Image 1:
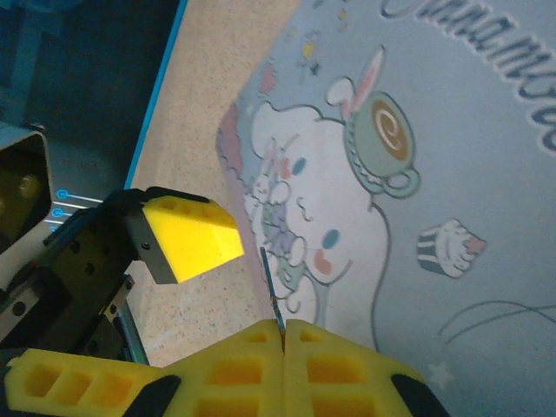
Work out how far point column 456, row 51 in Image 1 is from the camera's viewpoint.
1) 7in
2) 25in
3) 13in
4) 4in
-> 4)
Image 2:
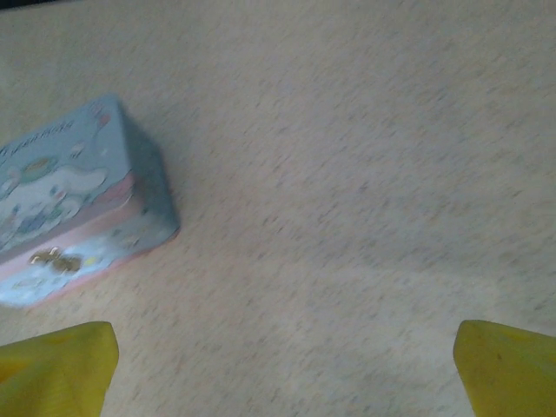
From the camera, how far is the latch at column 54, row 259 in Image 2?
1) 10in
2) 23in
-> 1)
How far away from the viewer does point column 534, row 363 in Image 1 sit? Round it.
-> 3in
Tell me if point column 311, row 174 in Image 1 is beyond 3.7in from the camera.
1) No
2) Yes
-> 2)
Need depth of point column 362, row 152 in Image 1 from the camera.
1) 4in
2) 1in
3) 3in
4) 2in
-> 1)
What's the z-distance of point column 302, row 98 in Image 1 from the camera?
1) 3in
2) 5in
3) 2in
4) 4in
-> 2)
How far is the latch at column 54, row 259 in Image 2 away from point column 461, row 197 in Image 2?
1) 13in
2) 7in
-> 1)
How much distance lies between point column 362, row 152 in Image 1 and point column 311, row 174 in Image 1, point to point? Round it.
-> 1in
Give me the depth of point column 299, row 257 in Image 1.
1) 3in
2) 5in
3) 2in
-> 2)
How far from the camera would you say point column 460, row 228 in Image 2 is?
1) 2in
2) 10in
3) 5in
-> 2)
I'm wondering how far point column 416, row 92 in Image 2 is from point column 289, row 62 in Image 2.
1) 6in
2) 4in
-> 1)
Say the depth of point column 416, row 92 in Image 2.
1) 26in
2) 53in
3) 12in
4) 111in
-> 3)
